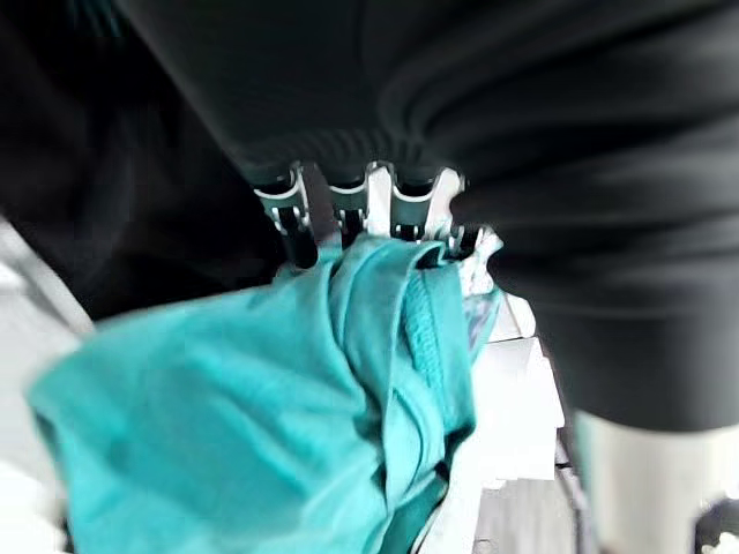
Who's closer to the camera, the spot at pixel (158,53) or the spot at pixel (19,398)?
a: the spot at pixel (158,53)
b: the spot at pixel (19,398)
a: the spot at pixel (158,53)
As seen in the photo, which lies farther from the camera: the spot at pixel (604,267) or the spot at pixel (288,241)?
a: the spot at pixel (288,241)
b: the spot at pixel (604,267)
a: the spot at pixel (288,241)
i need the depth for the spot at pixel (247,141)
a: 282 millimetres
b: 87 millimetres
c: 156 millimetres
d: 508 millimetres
b: 87 millimetres
